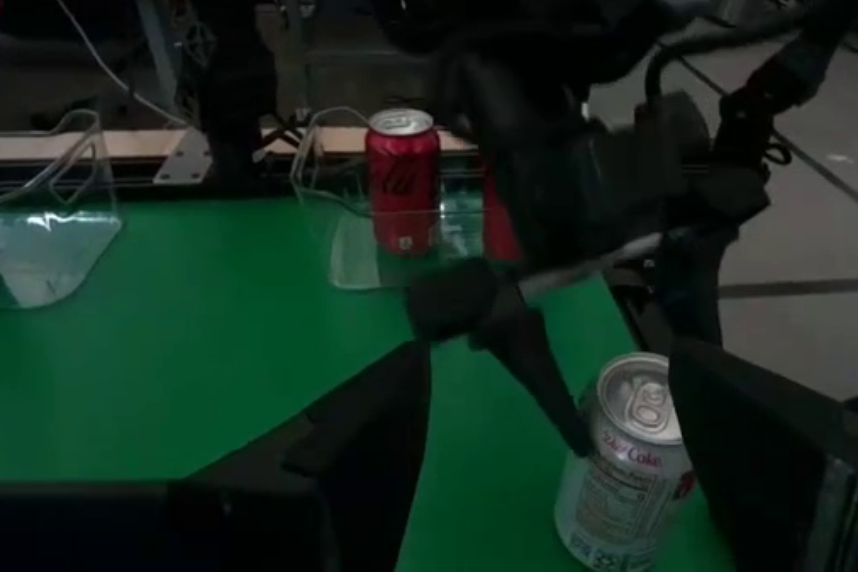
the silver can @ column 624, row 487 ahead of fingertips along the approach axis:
0.109 m.
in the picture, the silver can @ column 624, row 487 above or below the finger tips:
Below.
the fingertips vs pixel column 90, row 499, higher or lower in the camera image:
Higher.
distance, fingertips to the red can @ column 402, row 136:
0.384 m.
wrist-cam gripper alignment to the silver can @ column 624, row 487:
Right 0.050 m and down 0.126 m.
